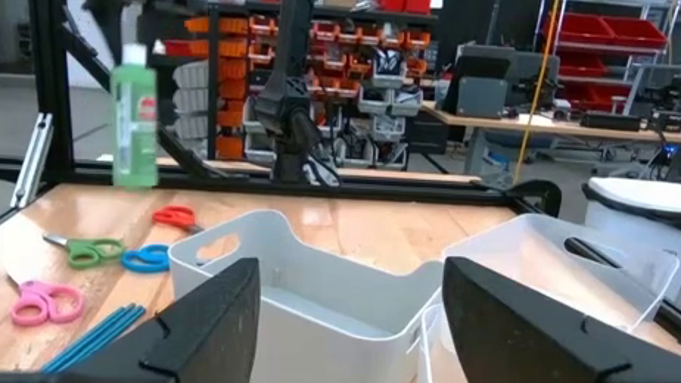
In the real scene, the point at <400, 65> and the point at <239, 49> are separated by 0.8m, point to point.
In the real scene, the point at <628, 31> and the point at <372, 111> are separated by 2.7m, point to point.
In the real scene, the point at <475, 162> and the point at <43, 139> are separated by 2.4m, point to point.
The picture puts the point at <372, 111> at a depth of 2.3m.
From where the picture was taken, the point at <43, 139> is about 0.7m away.
From where the picture was taken, the point at <475, 162> is about 2.7m away.
In this photo, of the point at <400, 65> and the point at <628, 31>, the more distant one is the point at <628, 31>.
